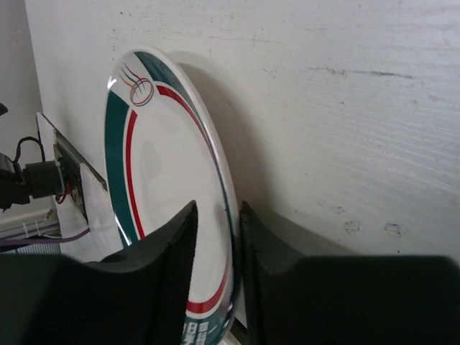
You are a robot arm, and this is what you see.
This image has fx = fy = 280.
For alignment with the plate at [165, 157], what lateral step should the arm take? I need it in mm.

left by 41 millimeters

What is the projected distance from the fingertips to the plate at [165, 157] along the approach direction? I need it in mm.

approximately 59 millimeters

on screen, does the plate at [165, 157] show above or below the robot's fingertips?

above

